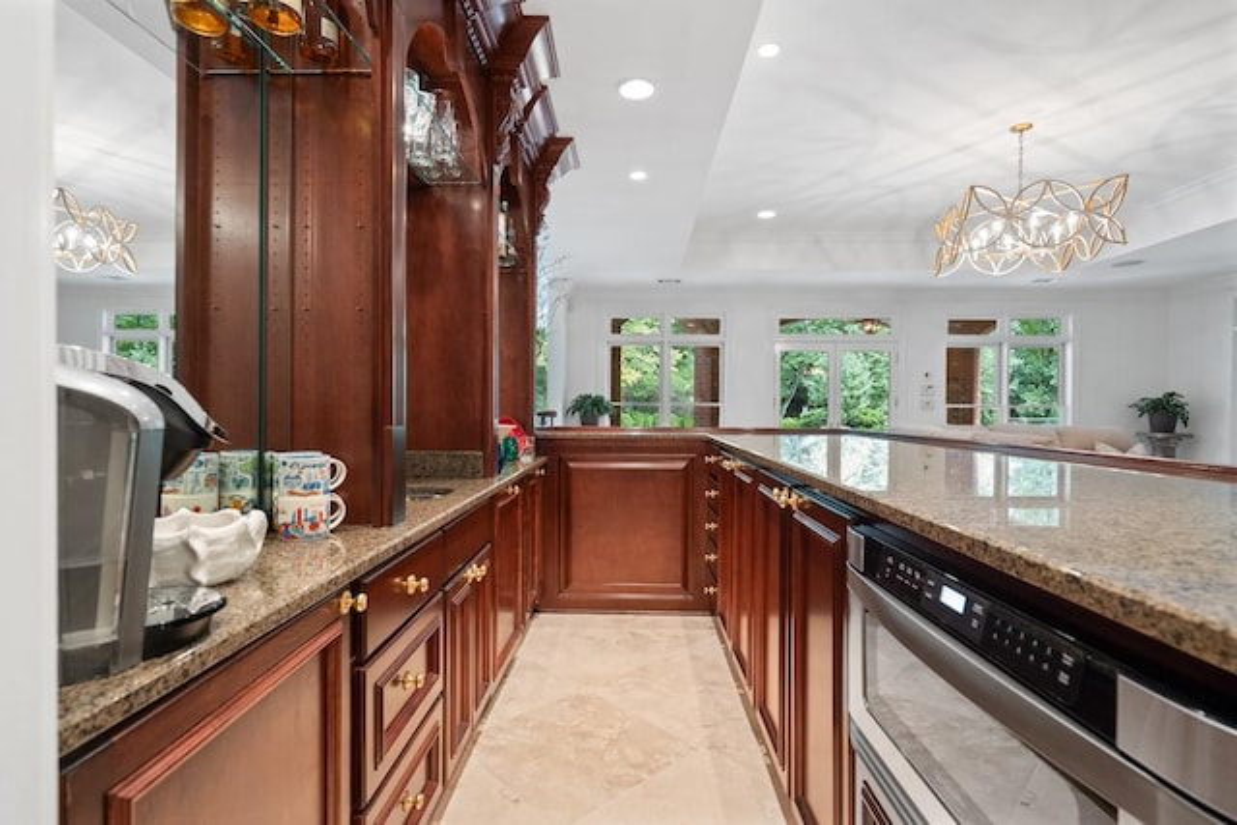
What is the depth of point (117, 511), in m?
0.617
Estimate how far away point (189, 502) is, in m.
1.188
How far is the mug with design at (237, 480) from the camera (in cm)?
126.0
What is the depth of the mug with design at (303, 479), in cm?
127.0
